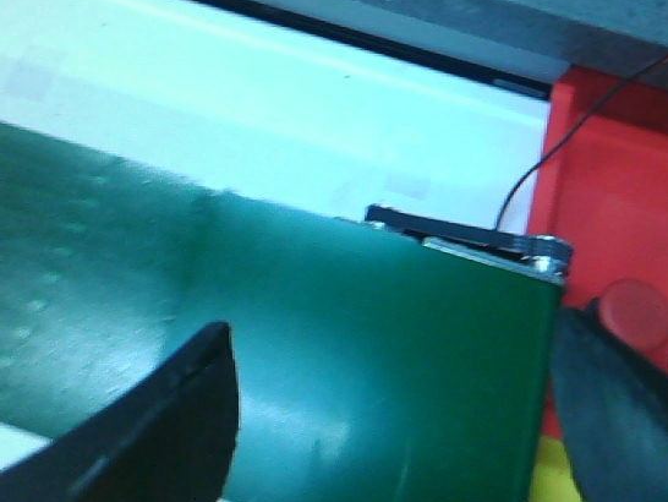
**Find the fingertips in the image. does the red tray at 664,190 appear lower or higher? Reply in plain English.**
In the image, the red tray at 664,190 appears higher than the fingertips.

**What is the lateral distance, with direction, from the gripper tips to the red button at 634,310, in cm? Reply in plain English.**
To line the gripper up with the red button at 634,310, it needs to move 12.1 centimeters right.

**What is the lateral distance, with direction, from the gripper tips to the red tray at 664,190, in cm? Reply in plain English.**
To line the gripper up with the red tray at 664,190, it needs to move 18.8 centimeters right.

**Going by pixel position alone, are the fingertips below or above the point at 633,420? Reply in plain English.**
The fingertips appear above the point at 633,420 in the picture.

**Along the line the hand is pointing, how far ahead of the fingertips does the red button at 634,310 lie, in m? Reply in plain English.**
Projected onto the approach axis, the distance from the fingertips to the red button at 634,310 comes to 0.172 meters.

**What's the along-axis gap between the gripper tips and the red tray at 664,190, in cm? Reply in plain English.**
To be level with the red tray at 664,190, the gripper must still advance 30.2 centimeters.

